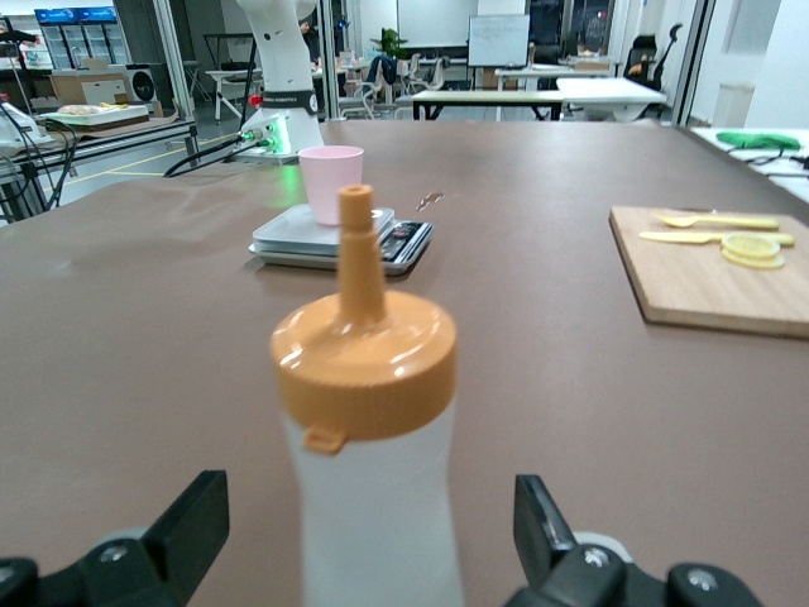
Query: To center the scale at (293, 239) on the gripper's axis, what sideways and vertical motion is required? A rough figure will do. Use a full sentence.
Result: It's 12 centimeters to the left and 9 centimeters up in the gripper's frame.
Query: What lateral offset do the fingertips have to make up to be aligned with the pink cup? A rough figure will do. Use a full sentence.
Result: Measured left/right from the fingertips, the pink cup sits 7 centimeters to the left.
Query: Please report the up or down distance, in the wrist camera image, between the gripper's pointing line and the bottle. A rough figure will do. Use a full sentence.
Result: In end-effector coordinates, the vertical delta from the gripper's pointing axis to the bottle is 5 centimeters up.
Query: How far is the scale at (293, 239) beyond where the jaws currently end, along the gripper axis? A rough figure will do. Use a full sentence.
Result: Projected onto the approach axis, the distance from the fingertips to the scale at (293, 239) comes to 41 centimeters.
